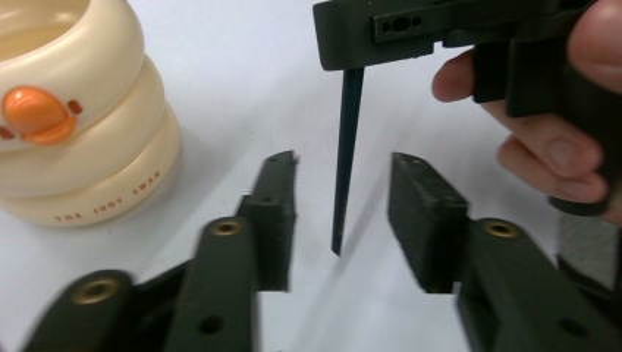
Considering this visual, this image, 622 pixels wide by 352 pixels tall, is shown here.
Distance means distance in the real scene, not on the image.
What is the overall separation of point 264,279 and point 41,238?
0.532 ft

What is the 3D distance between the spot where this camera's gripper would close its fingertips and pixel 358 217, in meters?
0.09

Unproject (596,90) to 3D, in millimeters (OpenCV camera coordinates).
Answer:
(98, -30, 109)

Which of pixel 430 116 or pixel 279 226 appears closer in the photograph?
pixel 279 226

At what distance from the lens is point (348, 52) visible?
0.334 ft

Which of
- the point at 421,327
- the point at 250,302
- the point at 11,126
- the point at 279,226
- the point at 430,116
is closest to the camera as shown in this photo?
the point at 250,302

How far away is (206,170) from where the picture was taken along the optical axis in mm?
204

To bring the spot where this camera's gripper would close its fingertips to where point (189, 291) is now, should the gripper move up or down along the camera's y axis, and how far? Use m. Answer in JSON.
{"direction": "down", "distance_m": 0.018}

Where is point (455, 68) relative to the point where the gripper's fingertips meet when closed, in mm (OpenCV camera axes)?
(52, -48, 25)

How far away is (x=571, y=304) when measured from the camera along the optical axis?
5.2cm

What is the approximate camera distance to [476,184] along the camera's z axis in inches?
8.35

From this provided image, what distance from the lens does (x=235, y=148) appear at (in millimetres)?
215

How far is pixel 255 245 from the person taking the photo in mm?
81

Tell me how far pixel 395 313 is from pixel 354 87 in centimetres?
11.9

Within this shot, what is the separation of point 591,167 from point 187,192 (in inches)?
7.72

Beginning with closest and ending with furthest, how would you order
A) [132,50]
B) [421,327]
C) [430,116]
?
[132,50] → [421,327] → [430,116]

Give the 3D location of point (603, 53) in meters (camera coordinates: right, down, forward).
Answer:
(0.081, -0.034, 0.088)

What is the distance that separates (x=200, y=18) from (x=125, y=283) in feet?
0.97

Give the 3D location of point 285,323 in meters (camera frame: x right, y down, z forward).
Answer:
(-0.013, 0.073, 0.158)

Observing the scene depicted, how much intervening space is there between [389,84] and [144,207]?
0.20 metres

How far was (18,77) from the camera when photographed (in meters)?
0.11

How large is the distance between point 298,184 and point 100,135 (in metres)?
0.11

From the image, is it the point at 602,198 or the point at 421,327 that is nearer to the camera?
the point at 602,198

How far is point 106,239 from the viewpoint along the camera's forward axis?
0.17m

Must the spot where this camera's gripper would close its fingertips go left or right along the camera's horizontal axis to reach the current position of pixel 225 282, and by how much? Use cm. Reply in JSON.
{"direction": "left", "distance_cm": 2.6}

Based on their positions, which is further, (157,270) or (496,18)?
(157,270)

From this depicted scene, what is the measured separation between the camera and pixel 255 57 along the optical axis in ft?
0.87
